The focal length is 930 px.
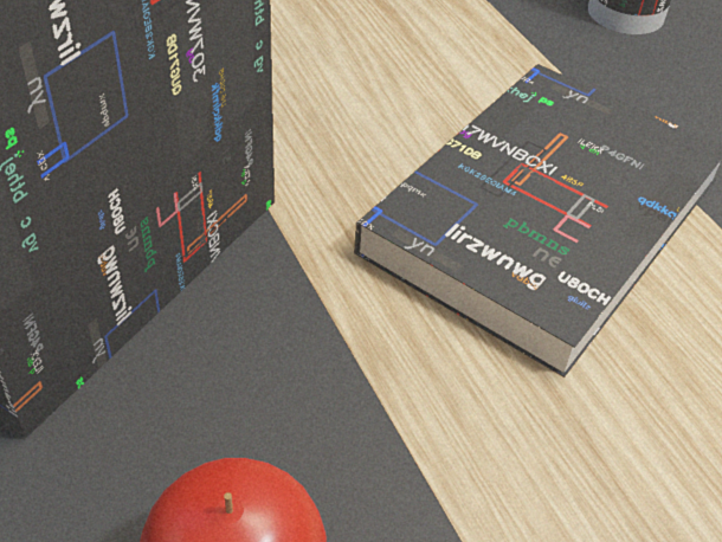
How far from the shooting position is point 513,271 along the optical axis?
466 millimetres

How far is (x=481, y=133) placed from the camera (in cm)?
53.9

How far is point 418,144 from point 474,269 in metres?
0.128

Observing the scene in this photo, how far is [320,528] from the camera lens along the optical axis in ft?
1.136

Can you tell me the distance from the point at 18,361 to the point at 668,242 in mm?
344

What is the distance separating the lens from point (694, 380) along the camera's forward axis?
1.499 ft

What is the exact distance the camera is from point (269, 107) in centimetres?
47.3

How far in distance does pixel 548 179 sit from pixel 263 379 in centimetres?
19.4

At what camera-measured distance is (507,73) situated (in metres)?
0.622

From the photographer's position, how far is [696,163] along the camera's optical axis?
1.739 feet

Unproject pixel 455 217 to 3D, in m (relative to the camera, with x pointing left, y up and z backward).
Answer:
(-0.049, 0.028, -0.491)

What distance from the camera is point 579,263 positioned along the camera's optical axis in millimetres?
472

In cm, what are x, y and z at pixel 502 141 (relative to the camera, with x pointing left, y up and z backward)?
(-8.1, 7.4, -53.5)

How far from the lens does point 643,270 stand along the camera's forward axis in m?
0.504

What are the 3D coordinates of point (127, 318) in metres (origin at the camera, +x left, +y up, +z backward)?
(0.111, -0.023, -0.444)
